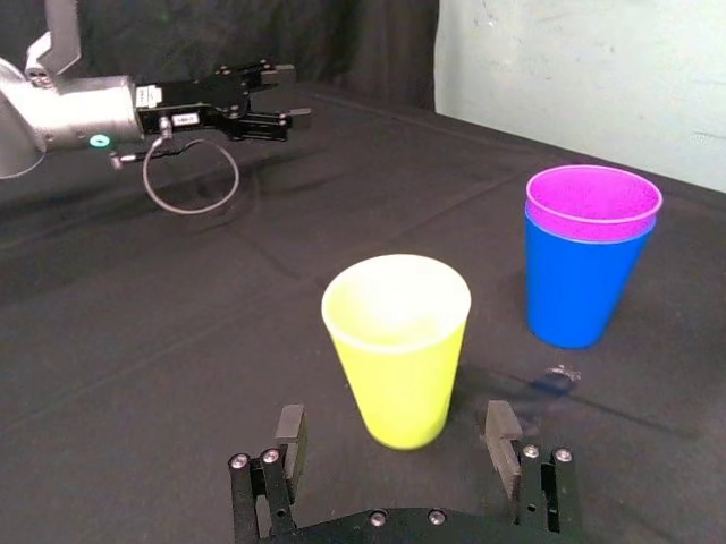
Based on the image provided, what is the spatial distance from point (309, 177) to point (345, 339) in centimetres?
36.6

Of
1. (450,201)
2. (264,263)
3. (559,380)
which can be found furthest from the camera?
(450,201)

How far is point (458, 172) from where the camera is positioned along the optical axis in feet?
1.56

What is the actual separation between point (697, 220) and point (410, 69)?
654 mm

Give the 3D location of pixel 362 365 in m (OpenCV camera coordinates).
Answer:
(-0.002, 0.035, 0.179)

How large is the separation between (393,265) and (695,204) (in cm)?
32.0

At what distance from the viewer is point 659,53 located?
611 mm

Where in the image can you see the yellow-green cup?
(397,346)

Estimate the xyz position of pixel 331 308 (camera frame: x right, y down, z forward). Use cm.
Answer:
(-1.6, 1.3, 19.5)

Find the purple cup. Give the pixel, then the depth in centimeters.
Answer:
[592,201], 25.6 centimeters

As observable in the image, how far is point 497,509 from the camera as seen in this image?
197 millimetres

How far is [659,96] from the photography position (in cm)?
63.2

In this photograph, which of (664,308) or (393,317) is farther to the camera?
(664,308)

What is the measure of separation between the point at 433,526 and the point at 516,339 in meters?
0.18

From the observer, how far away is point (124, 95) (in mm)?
371

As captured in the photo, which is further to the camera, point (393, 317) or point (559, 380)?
point (559, 380)

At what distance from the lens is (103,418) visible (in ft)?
0.85

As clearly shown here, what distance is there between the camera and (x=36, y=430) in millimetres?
257

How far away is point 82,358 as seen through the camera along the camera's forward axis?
0.30m
